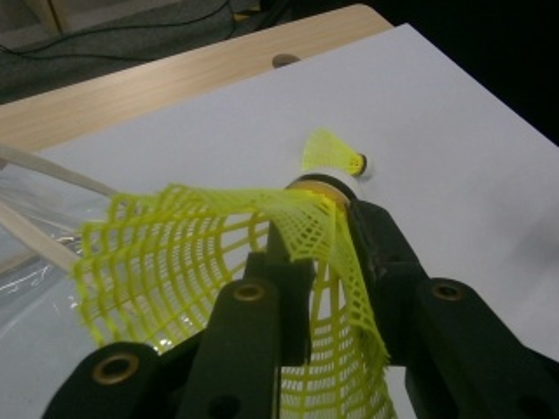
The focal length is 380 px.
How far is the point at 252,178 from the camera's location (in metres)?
0.430

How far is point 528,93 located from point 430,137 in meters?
0.484

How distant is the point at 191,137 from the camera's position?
44.6 centimetres

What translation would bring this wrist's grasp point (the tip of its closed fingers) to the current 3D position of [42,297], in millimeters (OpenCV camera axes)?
(-216, 68, 216)

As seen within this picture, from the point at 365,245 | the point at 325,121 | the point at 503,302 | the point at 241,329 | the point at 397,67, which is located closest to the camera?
the point at 241,329

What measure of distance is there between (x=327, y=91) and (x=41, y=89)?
1.178 meters

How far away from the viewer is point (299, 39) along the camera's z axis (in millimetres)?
611

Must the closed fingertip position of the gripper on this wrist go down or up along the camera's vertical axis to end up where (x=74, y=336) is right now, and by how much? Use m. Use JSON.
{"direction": "down", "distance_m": 0.098}

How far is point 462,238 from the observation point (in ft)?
1.435

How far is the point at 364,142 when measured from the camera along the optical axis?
49.0 cm

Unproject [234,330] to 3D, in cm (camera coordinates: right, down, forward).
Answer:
(-0.7, 2.0, 6.2)

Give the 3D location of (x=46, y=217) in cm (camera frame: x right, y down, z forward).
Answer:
(-21.9, 0.7, 36.1)

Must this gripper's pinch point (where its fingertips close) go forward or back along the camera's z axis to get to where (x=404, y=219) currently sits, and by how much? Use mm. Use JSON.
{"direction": "forward", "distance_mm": 324}

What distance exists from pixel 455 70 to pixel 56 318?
2.085 feet

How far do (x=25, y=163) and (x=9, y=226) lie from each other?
0.113 meters

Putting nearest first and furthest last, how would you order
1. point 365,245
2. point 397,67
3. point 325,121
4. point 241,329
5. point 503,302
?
point 241,329
point 365,245
point 503,302
point 325,121
point 397,67

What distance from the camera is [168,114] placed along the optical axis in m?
0.456

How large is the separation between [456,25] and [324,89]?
63.0cm

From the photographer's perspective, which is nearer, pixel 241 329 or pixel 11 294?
pixel 241 329

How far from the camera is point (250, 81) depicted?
1.672 feet

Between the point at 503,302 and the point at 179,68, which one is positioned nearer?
the point at 503,302

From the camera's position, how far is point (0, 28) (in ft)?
4.468

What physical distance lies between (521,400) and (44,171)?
295mm

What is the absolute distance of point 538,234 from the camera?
0.458 meters

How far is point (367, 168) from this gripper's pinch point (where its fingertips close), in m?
0.344

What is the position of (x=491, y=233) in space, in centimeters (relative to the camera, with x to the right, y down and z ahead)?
(25.6, 2.9, 44.8)

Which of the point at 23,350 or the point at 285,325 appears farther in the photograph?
the point at 23,350
